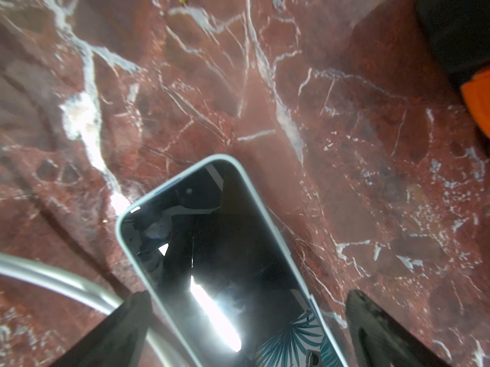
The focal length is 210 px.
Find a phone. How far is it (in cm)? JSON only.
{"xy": [205, 247], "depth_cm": 12.0}
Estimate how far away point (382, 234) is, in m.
0.123
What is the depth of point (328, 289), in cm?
12.5
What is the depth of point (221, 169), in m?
0.116
